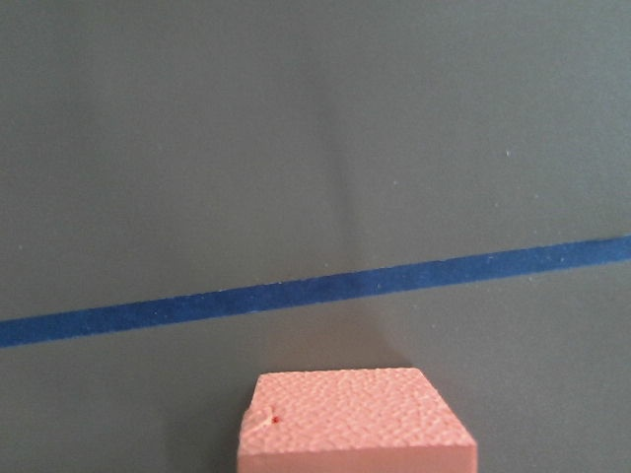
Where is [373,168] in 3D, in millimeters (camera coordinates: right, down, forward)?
(21, -26, 170)

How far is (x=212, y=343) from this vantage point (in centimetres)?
17.1

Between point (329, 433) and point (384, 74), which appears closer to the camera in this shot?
point (329, 433)

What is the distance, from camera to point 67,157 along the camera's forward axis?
167mm

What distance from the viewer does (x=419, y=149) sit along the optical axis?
0.17m

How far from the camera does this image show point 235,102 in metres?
0.17

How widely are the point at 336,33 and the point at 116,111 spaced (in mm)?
85

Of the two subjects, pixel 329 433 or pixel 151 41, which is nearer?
pixel 329 433

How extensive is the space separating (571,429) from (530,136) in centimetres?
11.2

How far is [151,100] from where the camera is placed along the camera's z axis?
6.58 inches

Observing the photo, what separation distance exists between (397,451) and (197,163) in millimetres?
117

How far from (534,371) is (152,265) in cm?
14.9

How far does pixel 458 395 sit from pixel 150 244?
129 mm

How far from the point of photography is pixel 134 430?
0.561ft

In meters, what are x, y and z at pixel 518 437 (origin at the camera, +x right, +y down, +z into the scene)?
(0.077, 0.076, 0.174)

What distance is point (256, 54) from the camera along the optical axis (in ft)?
0.55

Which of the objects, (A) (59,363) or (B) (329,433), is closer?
(B) (329,433)

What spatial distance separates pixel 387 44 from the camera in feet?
0.55

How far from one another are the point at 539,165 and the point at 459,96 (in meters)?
0.04

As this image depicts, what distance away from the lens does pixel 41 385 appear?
0.17m

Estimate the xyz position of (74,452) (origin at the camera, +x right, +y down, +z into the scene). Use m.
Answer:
(-0.090, 0.080, 0.171)
